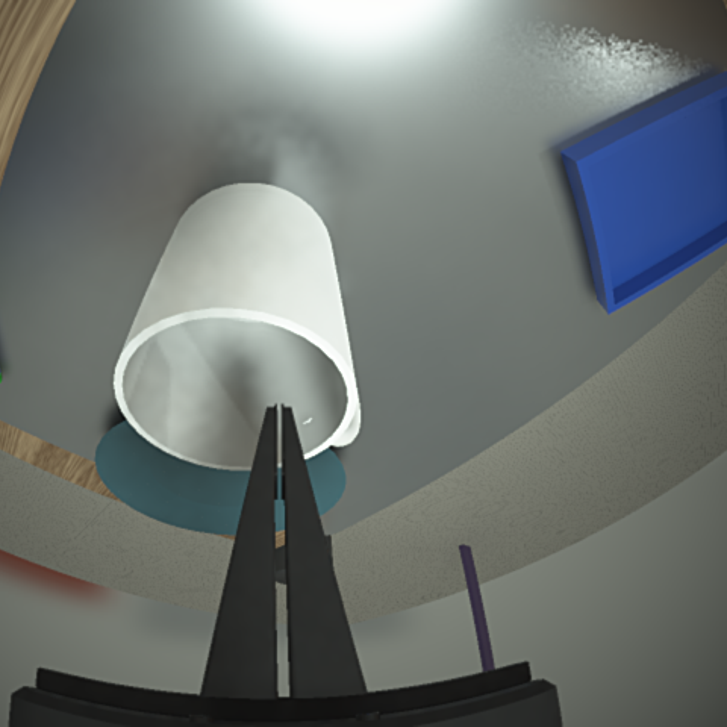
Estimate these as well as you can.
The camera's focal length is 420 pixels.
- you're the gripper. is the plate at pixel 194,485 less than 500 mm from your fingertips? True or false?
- True
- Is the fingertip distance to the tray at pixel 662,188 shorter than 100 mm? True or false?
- False
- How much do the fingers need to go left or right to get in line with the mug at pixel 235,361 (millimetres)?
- 25 mm left
